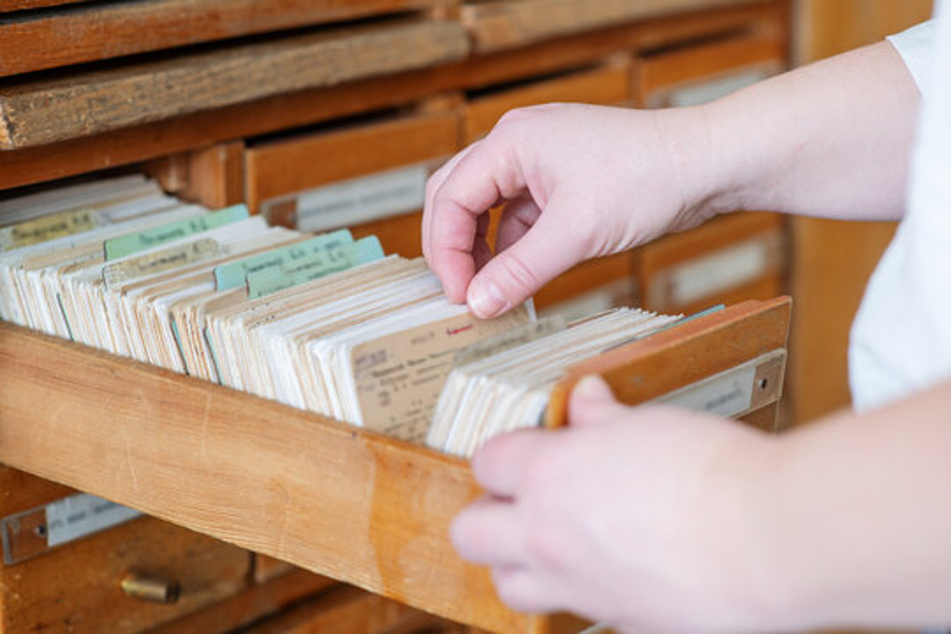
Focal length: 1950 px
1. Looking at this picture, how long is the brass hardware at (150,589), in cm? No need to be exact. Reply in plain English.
My estimate is 3 cm.
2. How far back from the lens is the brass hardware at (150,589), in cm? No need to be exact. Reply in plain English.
104 cm.
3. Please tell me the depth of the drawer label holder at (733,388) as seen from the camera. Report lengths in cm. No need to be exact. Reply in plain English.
The depth is 83 cm.
